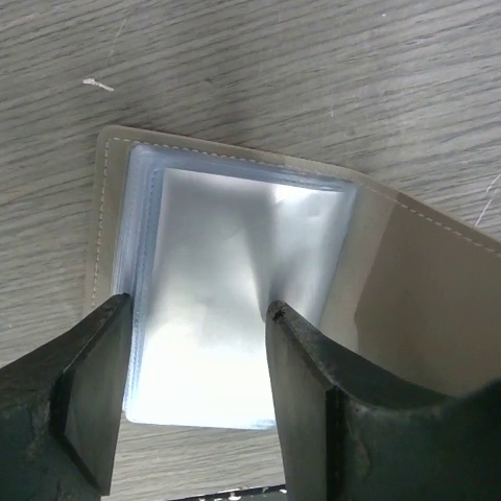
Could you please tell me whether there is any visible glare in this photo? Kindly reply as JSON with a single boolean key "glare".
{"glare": true}
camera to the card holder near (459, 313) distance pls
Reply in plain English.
Roughly 102 mm.
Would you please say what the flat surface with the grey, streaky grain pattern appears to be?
A wood-grain tabletop or floor
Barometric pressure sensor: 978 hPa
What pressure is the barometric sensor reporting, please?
978 hPa
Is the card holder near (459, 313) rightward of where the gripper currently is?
yes
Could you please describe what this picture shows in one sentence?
Two dark gripper fingers reach over a brownish, stitched-edge holder with a shiny clear plastic pocket, lying on a grey wood-grain surface.
